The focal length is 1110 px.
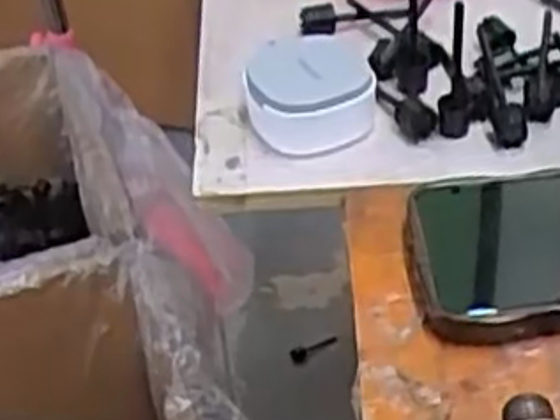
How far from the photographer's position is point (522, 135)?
48.1 centimetres

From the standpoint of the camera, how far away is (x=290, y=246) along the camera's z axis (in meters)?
1.409

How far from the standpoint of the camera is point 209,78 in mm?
550

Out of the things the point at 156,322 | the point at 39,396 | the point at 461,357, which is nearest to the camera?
the point at 461,357

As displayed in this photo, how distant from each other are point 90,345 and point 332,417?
0.549 metres

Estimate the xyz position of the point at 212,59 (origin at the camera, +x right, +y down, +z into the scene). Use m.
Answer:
(-0.033, -0.074, 0.554)

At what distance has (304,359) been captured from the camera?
135.7cm

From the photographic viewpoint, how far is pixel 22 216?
1.078 metres

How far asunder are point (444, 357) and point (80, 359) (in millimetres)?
542

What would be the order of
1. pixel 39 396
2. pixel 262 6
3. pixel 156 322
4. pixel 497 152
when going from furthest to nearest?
pixel 39 396 > pixel 156 322 > pixel 262 6 > pixel 497 152

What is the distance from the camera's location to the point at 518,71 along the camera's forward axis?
51.2cm

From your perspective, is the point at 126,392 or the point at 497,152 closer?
the point at 497,152

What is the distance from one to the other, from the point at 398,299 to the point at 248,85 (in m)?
0.136

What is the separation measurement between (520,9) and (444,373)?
237 mm

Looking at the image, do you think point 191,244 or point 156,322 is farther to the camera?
point 191,244

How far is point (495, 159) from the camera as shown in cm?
45.8

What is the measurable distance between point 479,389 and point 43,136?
79.5cm

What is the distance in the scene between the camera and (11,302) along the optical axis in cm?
83.4

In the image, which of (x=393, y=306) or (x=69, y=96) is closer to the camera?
(x=393, y=306)

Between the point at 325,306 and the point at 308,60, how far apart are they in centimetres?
99.4

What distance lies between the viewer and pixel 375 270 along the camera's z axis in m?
0.439

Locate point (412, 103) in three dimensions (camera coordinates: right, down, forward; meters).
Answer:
(0.060, -0.048, 0.499)

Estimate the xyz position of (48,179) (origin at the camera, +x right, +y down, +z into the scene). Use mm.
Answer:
(-232, -31, 1131)
